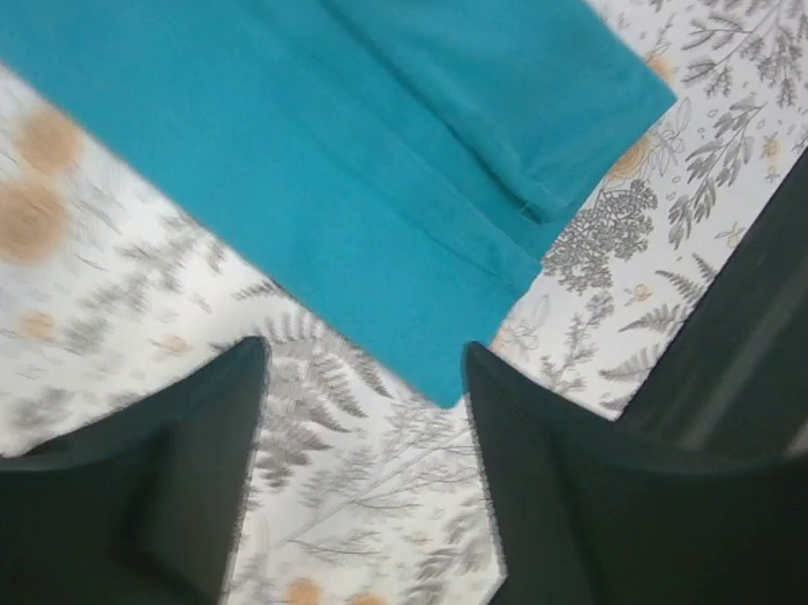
- How far are the gripper fingertips from the teal t-shirt at x=390, y=159? Give it in millimeters. Roughly is fine. Spell it out.
- one hundred sixty millimetres
